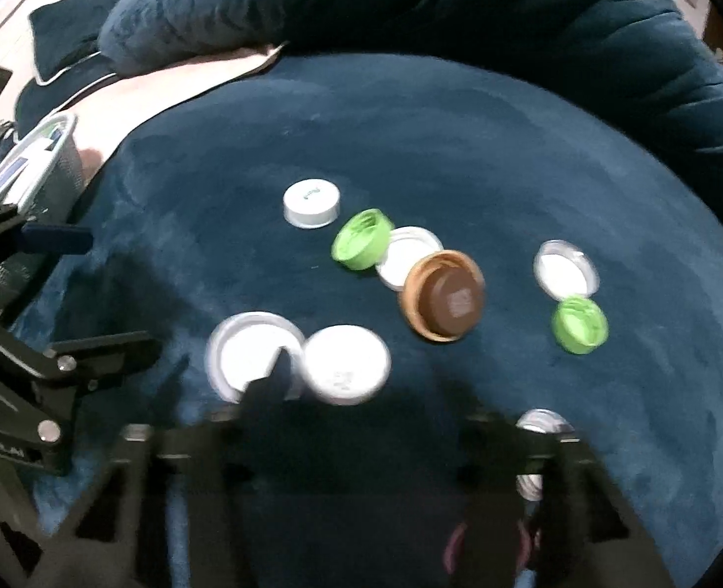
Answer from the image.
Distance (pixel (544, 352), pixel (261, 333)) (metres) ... 0.134
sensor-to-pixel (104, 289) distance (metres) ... 0.150
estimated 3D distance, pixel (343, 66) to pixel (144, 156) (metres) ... 0.270
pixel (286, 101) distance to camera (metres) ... 0.263
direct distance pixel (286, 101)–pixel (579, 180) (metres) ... 0.295
